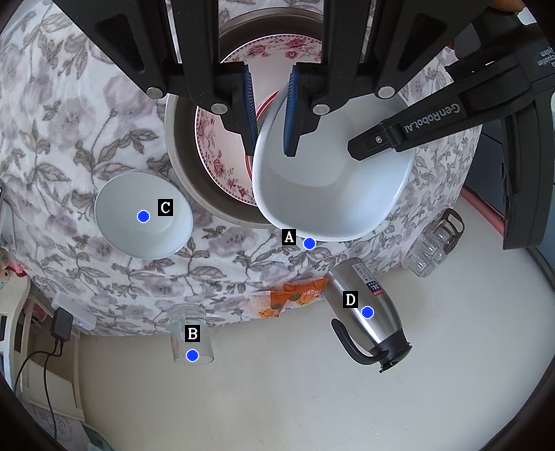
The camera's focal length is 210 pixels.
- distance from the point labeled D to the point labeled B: 353mm
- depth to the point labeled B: 286mm
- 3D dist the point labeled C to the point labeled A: 279mm
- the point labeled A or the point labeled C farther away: the point labeled A
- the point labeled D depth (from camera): 378mm
